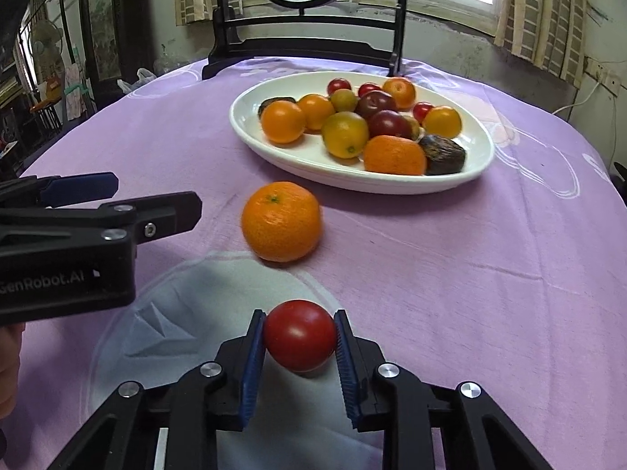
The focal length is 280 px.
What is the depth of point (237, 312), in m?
0.142
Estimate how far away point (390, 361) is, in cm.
12.2
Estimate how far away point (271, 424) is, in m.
0.105
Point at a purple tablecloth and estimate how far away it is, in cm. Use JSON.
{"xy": [456, 279], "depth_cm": 15.0}
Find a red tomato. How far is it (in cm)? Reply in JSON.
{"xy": [300, 334], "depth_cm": 10.0}
